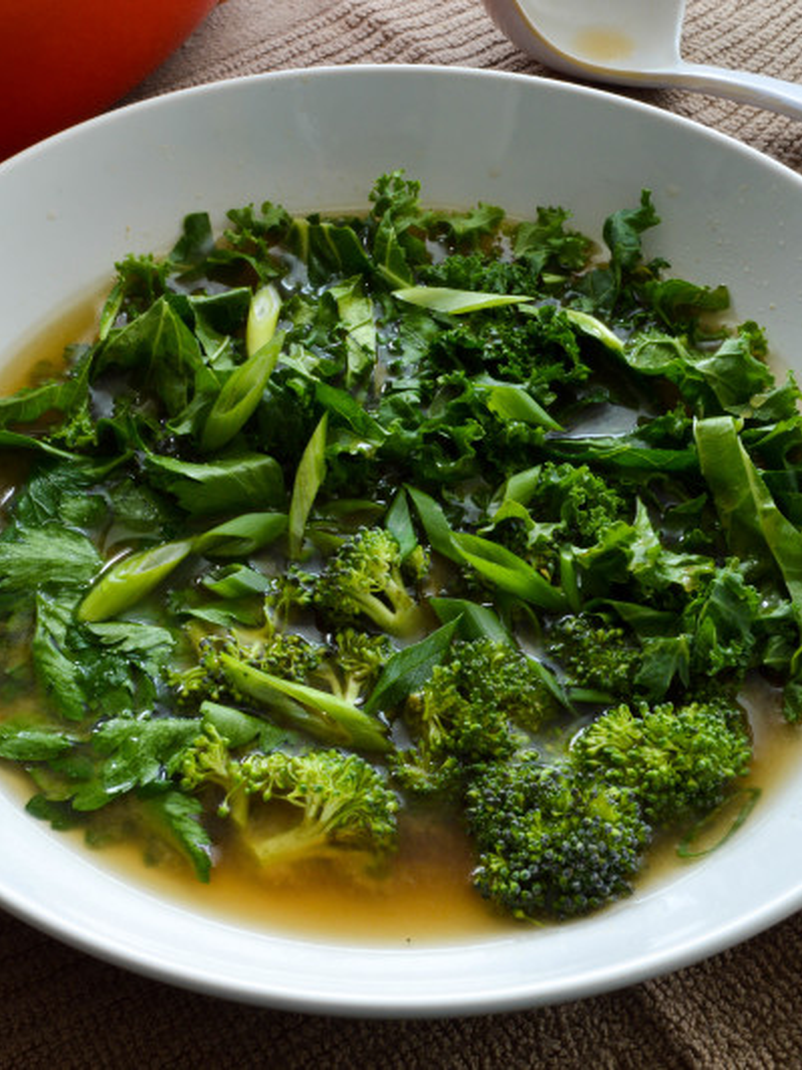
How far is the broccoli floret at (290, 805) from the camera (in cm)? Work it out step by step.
Opposite edges: (183, 783), (396, 825)
Physical span ≈ 4.7 cm
Apparent span = sqrt((396 - 183)^2 + (825 - 783)^2) = 217 px
Focal length ≈ 1970 px
Distance from the camera = focal length * physical span / apparent span = 1970 * 4.7 / 217 = 42.7 cm
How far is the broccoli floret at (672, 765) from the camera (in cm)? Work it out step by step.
Opposite edges: (569, 761), (751, 761)
Physical span ≈ 3.9 cm
Apparent span = 751 - 569 = 182 px
Distance from the camera = focal length * physical span / apparent span = 1970 * 3.9 / 182 = 42.2 cm
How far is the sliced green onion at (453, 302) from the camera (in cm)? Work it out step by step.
Opposite edges: (395, 290), (521, 303)
Physical span ≈ 3.2 cm
Apparent span = sqrt((521 - 395)^2 + (303 - 290)^2) = 127 px
Distance from the camera = focal length * physical span / apparent span = 1970 * 3.2 / 127 = 49.6 cm
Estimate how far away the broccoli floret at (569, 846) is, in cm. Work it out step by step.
Opposite edges: (468, 830), (651, 830)
Physical span ≈ 3.8 cm
Apparent span = 651 - 468 = 183 px
Distance from the camera = focal length * physical span / apparent span = 1970 * 3.8 / 183 = 40.9 cm
